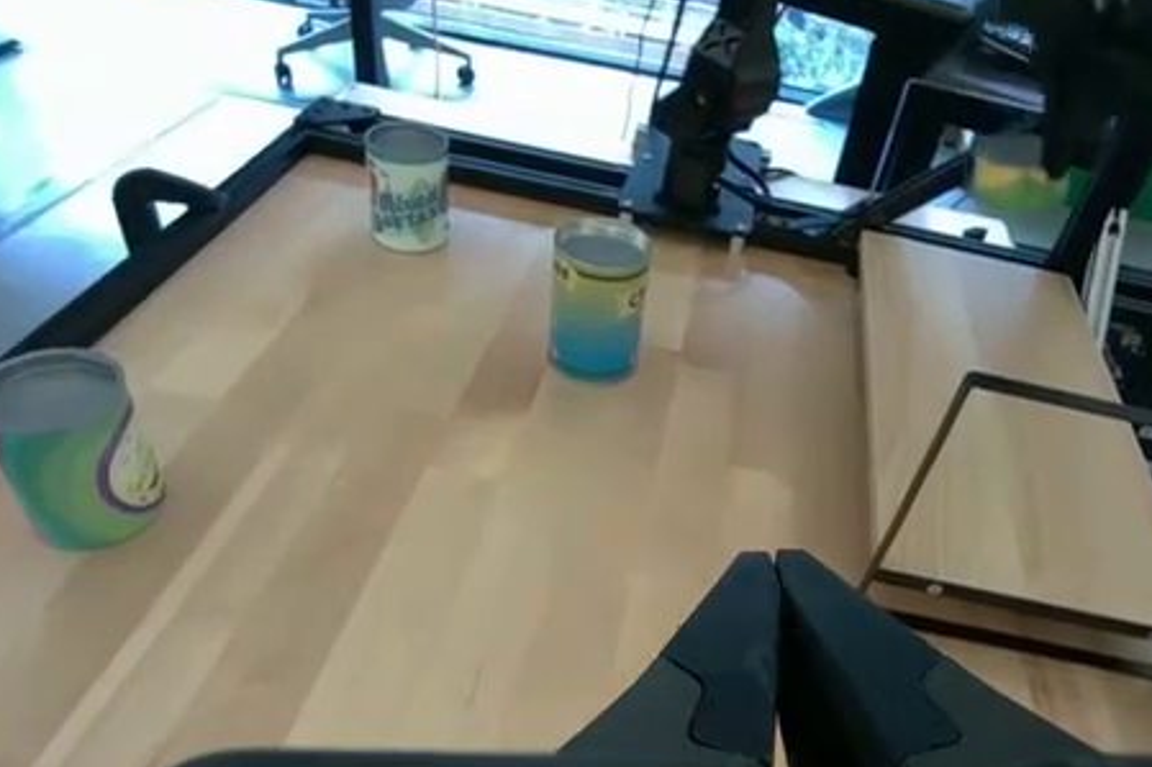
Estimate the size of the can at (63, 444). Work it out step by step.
Real span ~ 10.2 cm
Edge pixels: (29, 354), (102, 544)
Apparent span = sqrt((102 - 29)**2 + (544 - 354)**2) = 204 px
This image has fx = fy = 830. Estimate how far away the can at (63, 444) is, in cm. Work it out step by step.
Depth = focal length * real span / apparent span = 830 * 10.2 / 204 = 41.5 cm
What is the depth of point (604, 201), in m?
0.79
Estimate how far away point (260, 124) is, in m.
2.52
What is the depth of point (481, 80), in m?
2.89
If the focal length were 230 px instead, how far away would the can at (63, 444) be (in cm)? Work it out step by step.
Depth = focal length * real span / apparent span = 230 * 10.2 / 204 = 11.5 cm
